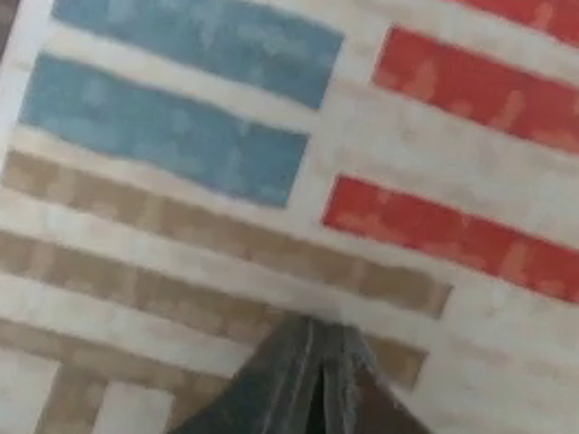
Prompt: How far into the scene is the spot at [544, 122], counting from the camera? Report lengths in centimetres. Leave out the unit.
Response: 13.9

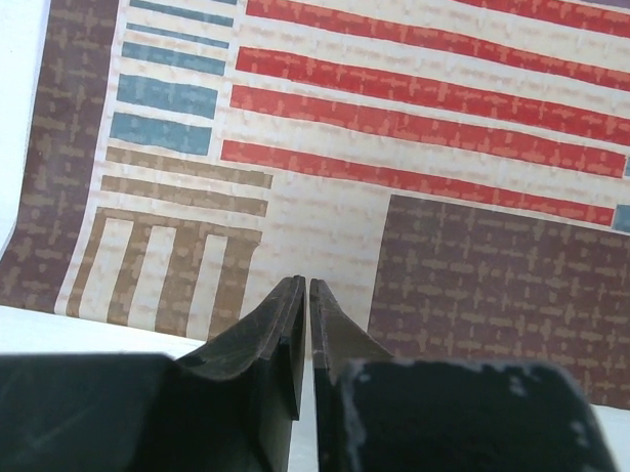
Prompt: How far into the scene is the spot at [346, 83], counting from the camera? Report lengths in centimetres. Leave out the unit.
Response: 18.7

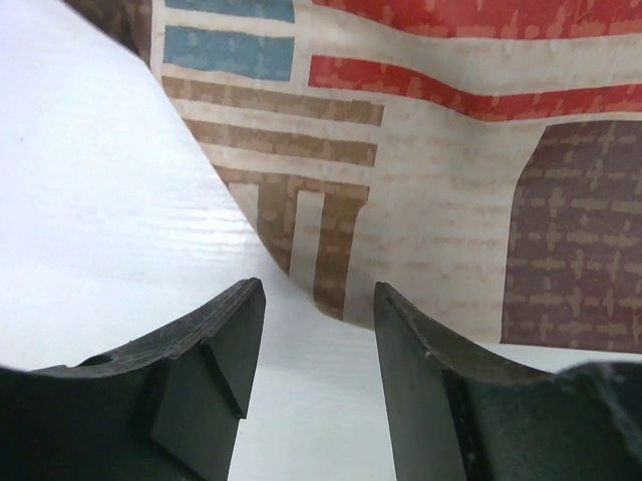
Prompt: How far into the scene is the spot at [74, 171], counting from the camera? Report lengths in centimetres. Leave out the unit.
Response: 16.6

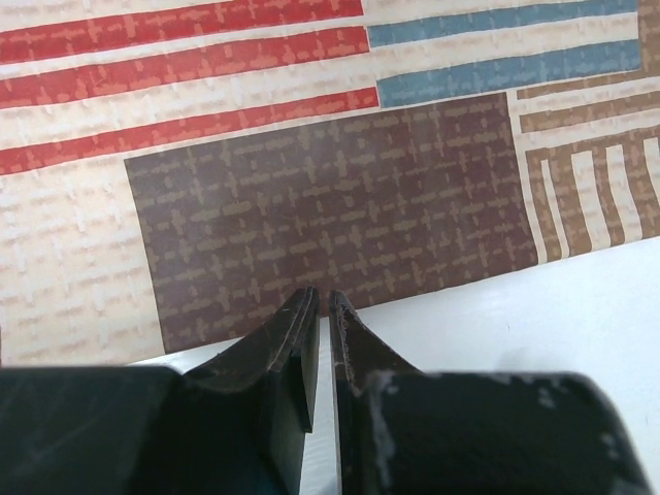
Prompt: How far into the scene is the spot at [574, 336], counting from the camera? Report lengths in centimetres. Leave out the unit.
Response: 21.0

